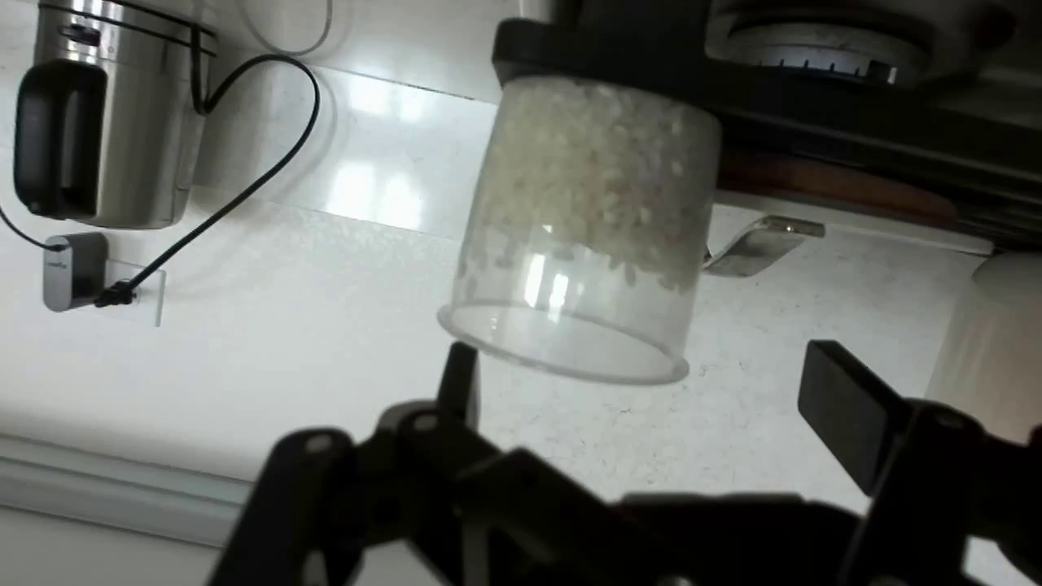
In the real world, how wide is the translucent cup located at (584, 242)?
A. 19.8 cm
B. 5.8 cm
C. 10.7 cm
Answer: B.
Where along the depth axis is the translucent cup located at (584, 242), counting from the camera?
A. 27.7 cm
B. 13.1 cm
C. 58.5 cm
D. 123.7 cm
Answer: B.
